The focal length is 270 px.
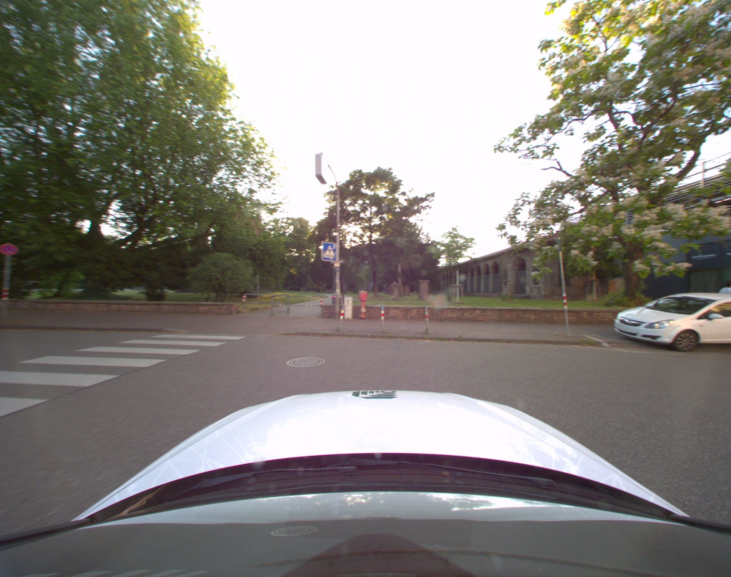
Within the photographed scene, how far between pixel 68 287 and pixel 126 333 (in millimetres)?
26435

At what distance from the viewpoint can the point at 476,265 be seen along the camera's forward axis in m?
43.1

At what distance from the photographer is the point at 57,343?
7.94m

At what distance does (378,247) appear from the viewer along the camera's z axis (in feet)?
87.8

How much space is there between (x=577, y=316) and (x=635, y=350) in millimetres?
4142

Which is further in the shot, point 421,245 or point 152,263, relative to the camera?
point 421,245

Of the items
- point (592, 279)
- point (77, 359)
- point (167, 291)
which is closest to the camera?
point (77, 359)

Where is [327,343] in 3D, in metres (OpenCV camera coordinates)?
(-1.25, 1.62, 7.83)

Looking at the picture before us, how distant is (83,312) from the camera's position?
46.3 feet

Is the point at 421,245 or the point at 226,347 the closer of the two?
the point at 226,347

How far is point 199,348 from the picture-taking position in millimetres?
7144

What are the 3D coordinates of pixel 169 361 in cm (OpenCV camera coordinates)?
(-431, 157, 585)

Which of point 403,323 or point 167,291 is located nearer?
point 403,323

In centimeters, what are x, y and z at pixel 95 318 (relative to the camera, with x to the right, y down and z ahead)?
(-1233, 142, 1225)

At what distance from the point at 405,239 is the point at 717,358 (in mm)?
26039

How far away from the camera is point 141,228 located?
1795 centimetres

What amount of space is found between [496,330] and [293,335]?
7.17m

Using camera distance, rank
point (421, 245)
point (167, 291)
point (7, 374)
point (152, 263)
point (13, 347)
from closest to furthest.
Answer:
point (7, 374) < point (13, 347) < point (152, 263) < point (167, 291) < point (421, 245)

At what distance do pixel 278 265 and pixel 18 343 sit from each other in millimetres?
17482

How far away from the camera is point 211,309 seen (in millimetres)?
13283

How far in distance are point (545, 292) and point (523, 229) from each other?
18.0 m

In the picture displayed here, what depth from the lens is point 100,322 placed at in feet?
37.8

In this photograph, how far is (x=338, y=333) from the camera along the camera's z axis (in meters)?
9.24
